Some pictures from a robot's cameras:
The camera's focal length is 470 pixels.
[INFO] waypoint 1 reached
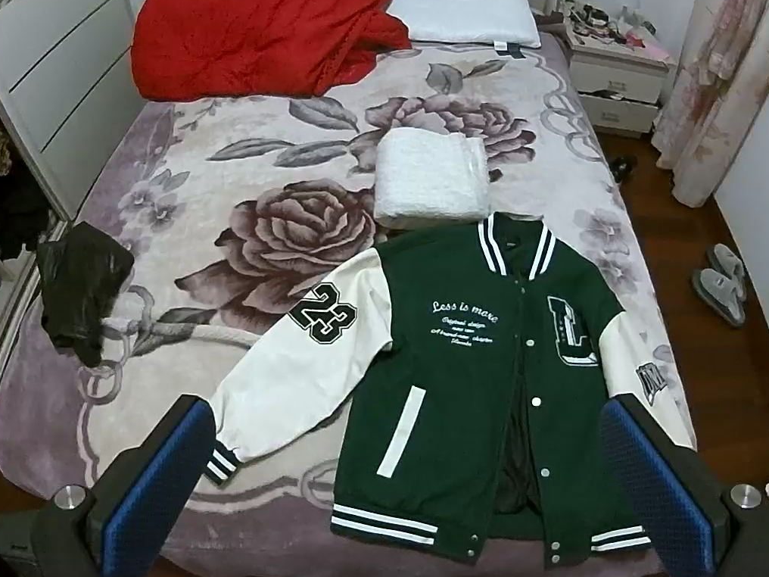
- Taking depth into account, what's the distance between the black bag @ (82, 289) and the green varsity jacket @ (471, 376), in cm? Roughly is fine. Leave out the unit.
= 80
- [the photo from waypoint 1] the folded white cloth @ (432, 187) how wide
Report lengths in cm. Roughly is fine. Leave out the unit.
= 24
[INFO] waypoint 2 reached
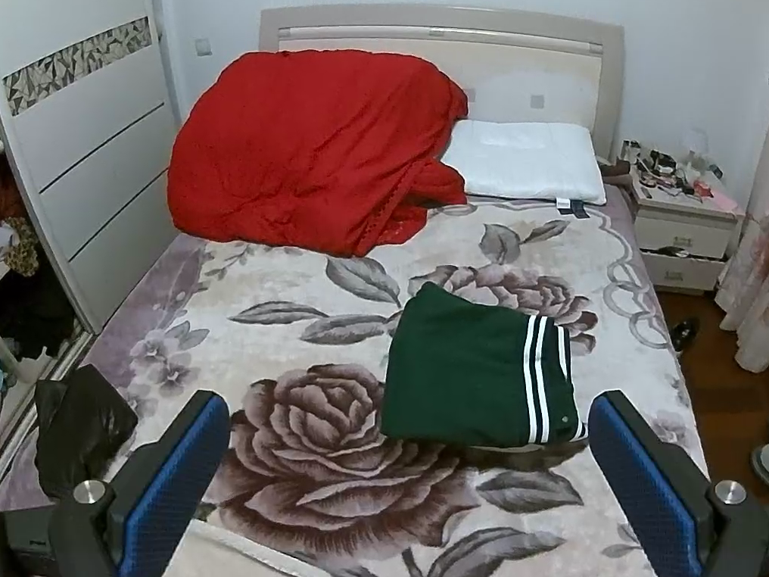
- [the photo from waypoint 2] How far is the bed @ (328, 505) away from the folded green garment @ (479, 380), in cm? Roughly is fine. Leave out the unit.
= 35
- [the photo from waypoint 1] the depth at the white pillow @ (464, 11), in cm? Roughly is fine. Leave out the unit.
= 153
